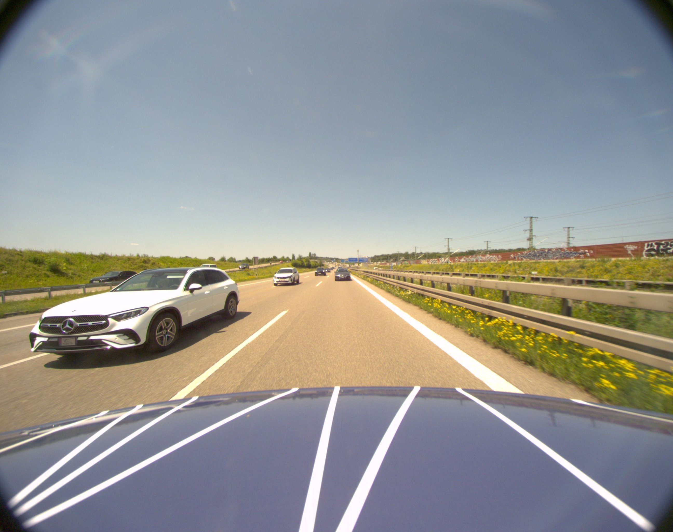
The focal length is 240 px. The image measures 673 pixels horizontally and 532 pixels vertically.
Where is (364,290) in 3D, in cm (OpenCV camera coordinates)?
(189, 152, 1679)

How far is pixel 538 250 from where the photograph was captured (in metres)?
44.8

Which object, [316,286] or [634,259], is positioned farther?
[634,259]

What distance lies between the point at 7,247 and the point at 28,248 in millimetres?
3693

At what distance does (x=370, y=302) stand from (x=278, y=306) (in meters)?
4.15

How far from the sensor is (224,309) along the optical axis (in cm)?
700

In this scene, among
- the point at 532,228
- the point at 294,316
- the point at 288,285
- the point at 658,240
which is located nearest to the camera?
the point at 294,316

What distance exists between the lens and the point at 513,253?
5135cm

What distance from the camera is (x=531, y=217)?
57.5m

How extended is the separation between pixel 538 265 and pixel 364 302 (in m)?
45.6

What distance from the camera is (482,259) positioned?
205 feet

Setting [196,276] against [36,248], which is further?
[36,248]

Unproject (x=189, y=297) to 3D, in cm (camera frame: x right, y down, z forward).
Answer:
(-345, 68, 550)

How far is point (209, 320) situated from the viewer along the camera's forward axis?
625cm

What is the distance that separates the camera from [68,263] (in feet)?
93.1

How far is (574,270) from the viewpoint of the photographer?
3368 cm

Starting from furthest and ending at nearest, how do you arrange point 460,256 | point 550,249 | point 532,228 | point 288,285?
1. point 460,256
2. point 532,228
3. point 550,249
4. point 288,285

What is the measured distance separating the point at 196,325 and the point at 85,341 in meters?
1.90

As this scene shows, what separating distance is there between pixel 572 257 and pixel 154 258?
73195 millimetres

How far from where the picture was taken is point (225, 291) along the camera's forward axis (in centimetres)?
709

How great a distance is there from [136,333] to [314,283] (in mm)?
20287

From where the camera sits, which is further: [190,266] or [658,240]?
[190,266]

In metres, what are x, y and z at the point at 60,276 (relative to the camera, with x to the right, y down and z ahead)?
(-29.67, 0.83, 25.32)
